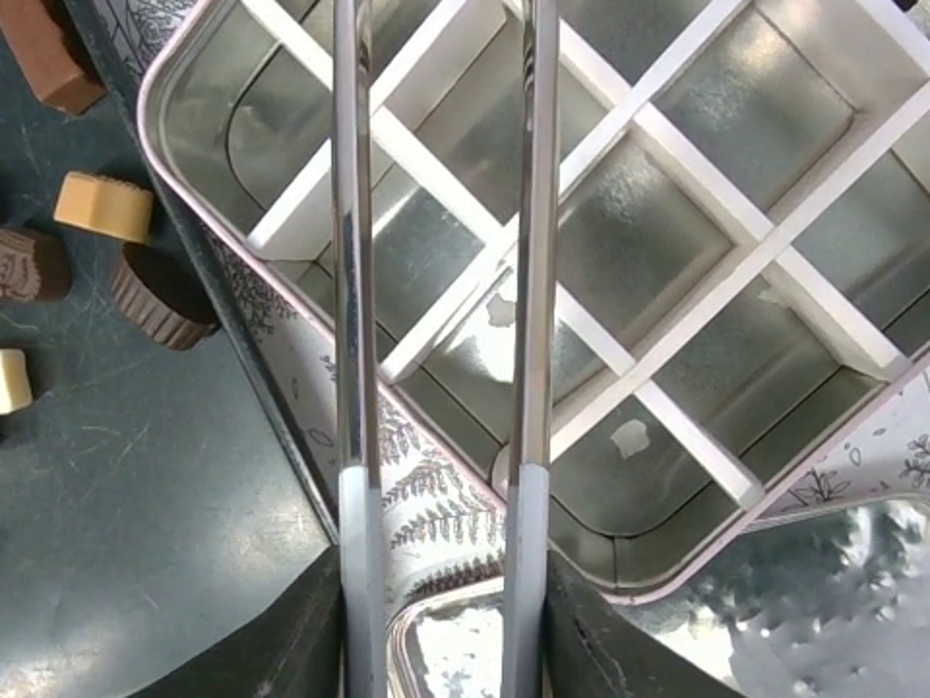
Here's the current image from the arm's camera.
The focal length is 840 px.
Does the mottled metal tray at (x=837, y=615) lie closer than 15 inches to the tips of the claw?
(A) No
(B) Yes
B

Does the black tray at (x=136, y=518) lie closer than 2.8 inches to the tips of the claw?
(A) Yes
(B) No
B

